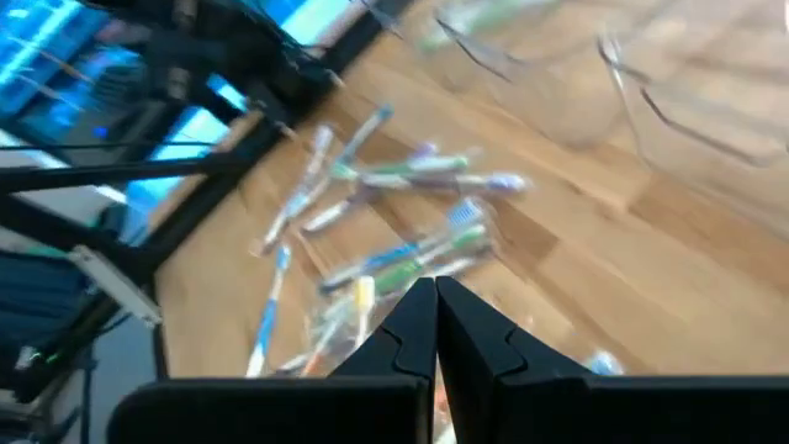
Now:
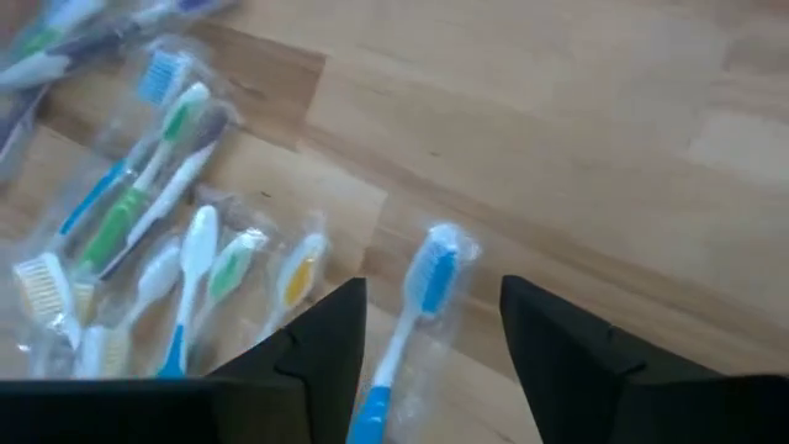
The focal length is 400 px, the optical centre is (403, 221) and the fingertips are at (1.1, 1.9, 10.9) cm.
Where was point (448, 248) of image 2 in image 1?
[606, 366]
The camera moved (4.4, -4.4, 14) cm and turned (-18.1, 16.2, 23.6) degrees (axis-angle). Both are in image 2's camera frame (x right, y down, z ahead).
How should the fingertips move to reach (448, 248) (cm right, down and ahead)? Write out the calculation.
Same point in image 1: (606, 366)
Lens distortion: small
Without the rotation = (606, 366) rotated by (18.1, -16.2, -23.6) degrees = (487, 170)
Shift in y = 170 - 248 = -78 px
Pixels from centre = 170 - 221 = -51 px
Depth = (focal length × move down - pixels from centre × move ahead) / shift = (400 × (-4.4) - (-51) × 14) / (-78) = (-1760 - (-714)) / (-78) = -1046 / (-78) = 13.4 cm
Right of the camera = (x - centre x) × depth / focal length = (448 - 403) × 13.4 / 400 = 1.5 cm
Down from the camera = (y - centre y) × depth / focal length = (248 - 221) × 13.4 / 400 = 0.9 cm
From the fingertips = (right, down, depth) - fingertips = (1.5, 0.9, 13.4) - (1.1, 1.9, 10.9) = (0.4, -1.0, 2.5) cm
Between the fingers? no
